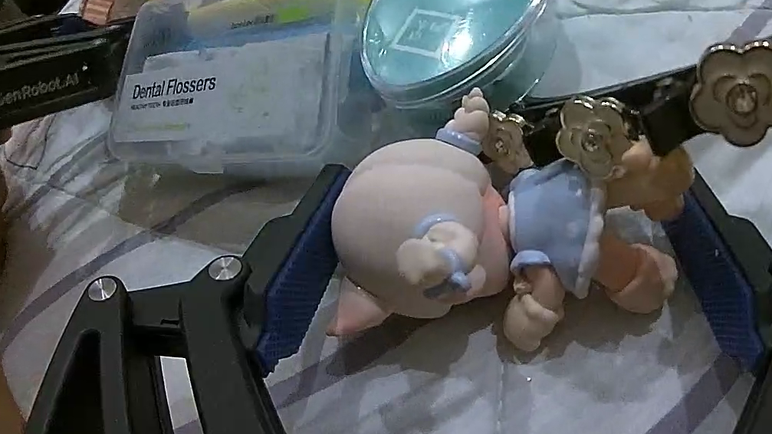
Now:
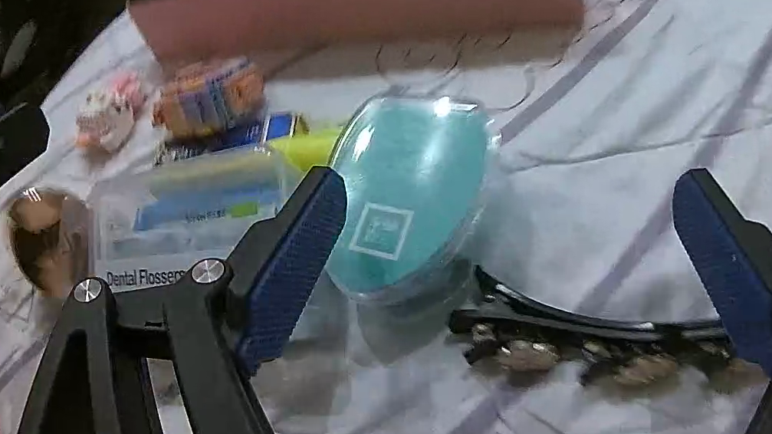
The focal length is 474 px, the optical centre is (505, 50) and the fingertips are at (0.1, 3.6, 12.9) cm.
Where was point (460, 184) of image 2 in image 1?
out of view
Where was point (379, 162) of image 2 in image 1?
out of view
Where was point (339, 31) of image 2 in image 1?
out of view
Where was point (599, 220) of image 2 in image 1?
[646, 62]
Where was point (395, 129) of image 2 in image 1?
out of view
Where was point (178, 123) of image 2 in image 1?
out of view
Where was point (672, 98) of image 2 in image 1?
out of view
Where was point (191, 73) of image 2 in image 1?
out of view
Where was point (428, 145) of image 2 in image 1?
out of view
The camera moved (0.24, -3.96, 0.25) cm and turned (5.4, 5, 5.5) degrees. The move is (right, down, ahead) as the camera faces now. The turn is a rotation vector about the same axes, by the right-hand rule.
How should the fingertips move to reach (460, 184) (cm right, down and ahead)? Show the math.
In image 1: out of view, so can't triangulate
Estimated depth ~ 12.8 cm
Right of the camera = (x - centre x) * depth / focal length = (460 - 505) * 12.8 / 474 = -1.2 cm
Down from the camera = (y - centre y) * depth / focal length = (184 - 50) * 12.8 / 474 = 3.6 cm
Offset = (right, down, depth) - fingertips = (-1.2, 3.6, 12.8) - (0.1, 3.6, 12.9) = (-1.3, 0.0, -0.1) cm
Would closing now pinch that exact spot? yes
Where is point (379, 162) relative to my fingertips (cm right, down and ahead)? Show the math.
In image 1: out of view, so can't triangulate
Estimated depth ~ 13.6 cm
Right of the camera ~ -3.8 cm
Down from the camera ~ 3.4 cm
Offset = (right, down, depth) - fingertips = (-3.8, 3.4, 13.6) - (0.1, 3.6, 12.9) = (-3.9, -0.2, 0.7) cm
Would closing now pinch that exact spot? maybe
